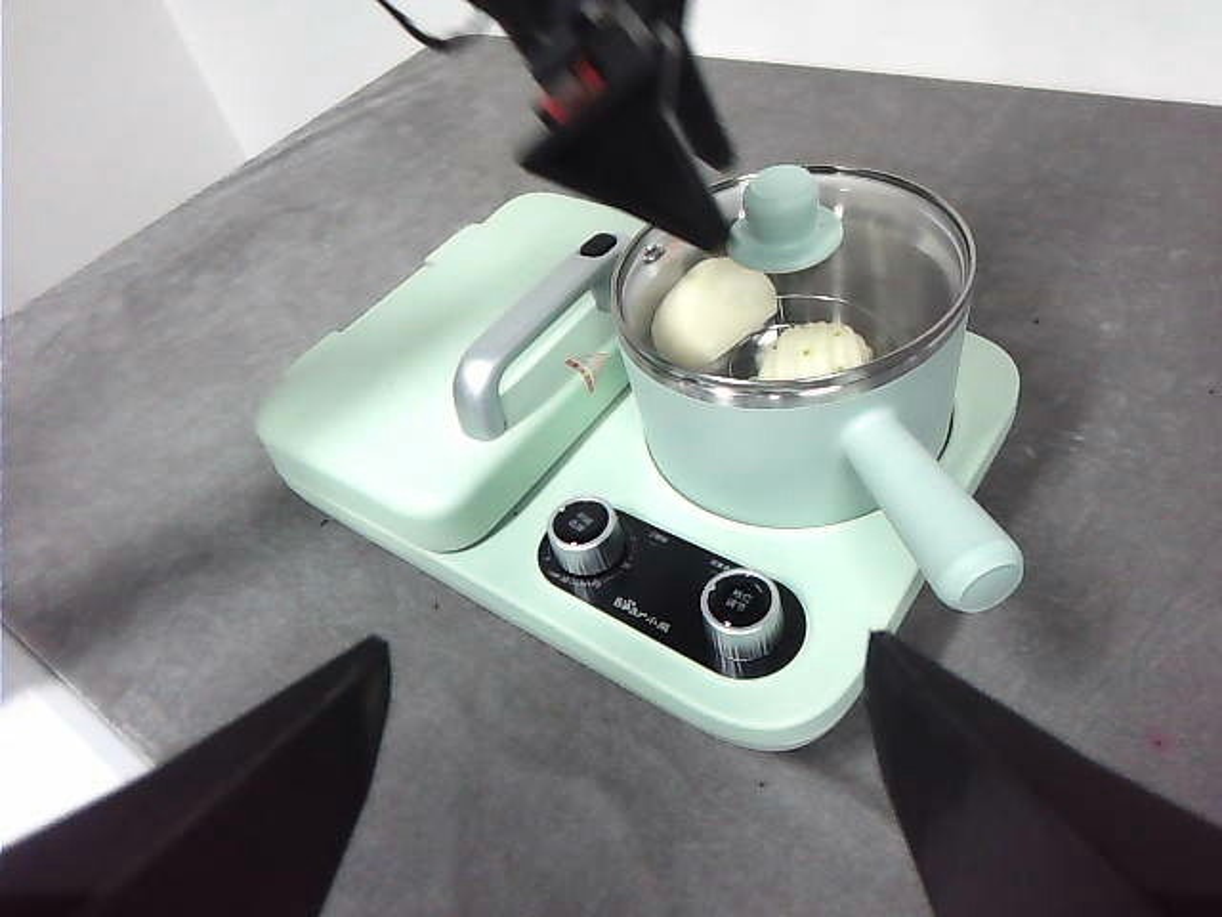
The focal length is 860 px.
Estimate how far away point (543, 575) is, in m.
0.402
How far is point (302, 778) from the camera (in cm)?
9.5
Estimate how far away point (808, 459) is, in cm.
35.9
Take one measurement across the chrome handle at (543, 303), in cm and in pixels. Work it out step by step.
True span ≈ 12.4 cm
Endpoints: (460, 425), (589, 237)
Span in the image = √((589 - 460)² + (425 - 237)²) = 228 px
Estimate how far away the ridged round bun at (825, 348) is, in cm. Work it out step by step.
True span ≈ 5.1 cm
Endpoints: (756, 358), (864, 343)
Span in the image = √((864 - 756)² + (358 - 343)²) = 109 px
Distance from the camera = focal length × true span / span in the image = 860 × 5.1 / 109 = 40.2 cm
